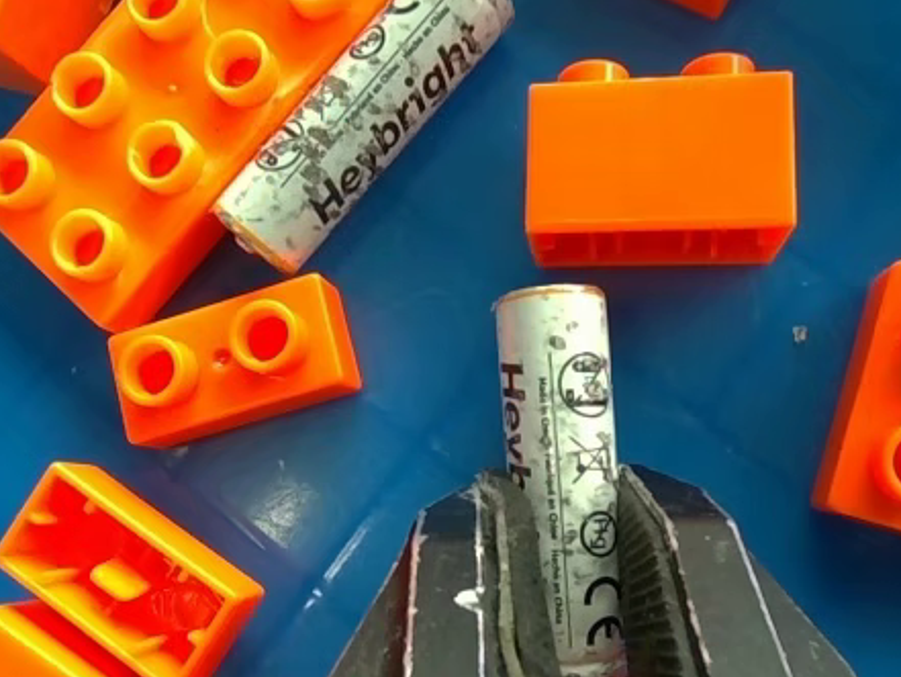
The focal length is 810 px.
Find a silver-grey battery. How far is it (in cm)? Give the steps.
Position in the image: (552, 330)
Edges: (524, 490), (613, 484)
Span in the image = √((613 − 524)² + (490 − 484)²) = 89 px
Actual span ≈ 1.0 cm
Depth = focal length × actual span ÷ span in the image = 810 × 1.0 ÷ 89 = 9.1 cm
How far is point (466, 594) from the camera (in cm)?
7.1
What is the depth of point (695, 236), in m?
0.100
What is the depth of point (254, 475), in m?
0.113
